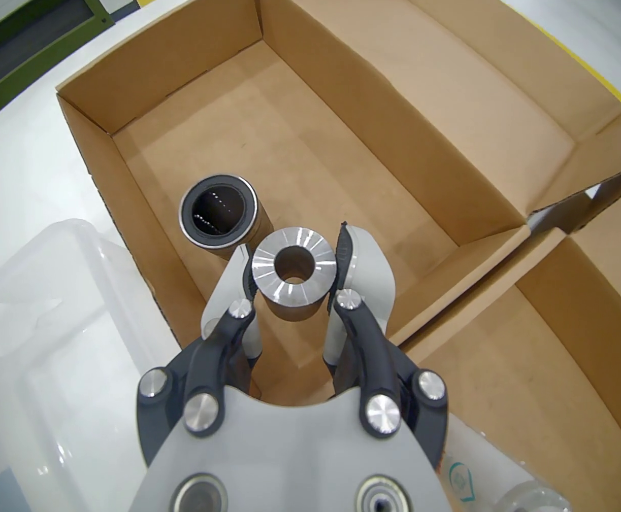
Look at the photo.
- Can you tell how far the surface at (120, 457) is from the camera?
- The surface at (120, 457) sits about 7.4 in away.
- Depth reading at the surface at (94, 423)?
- Looks like 7.6 in.
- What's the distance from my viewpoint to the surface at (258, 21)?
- 9.2 in, roughly.
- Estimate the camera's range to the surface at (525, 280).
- Estimated at 7.2 in.
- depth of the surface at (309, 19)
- Close to 7.1 in.
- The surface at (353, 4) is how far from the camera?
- 8.1 in or so.
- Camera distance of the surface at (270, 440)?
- Around 2.1 in.
